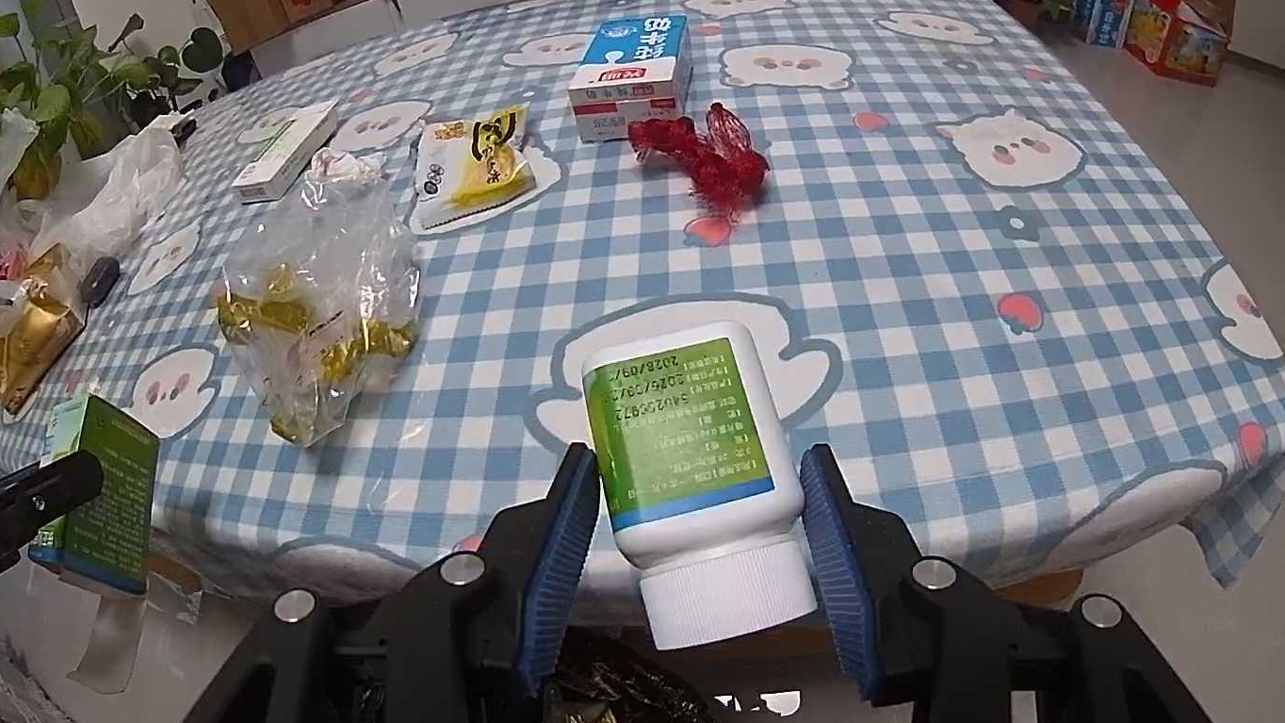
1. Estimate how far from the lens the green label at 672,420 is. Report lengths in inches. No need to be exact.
The distance between the lens and the green label at 672,420 is 5 in.
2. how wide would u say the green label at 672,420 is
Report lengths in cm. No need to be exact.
A grasp on the green label at 672,420 requires a jaw opening of about 3 cm.
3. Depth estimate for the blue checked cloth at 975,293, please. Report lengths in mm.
The distance between the lens and the blue checked cloth at 975,293 is 253 mm.
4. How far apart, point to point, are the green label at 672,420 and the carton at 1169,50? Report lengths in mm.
Measured in 3D, the distance from the green label at 672,420 to the carton at 1169,50 is 2178 mm.
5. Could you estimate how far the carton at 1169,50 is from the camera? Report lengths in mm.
The z-distance from the camera to the carton at 1169,50 is 1325 mm.
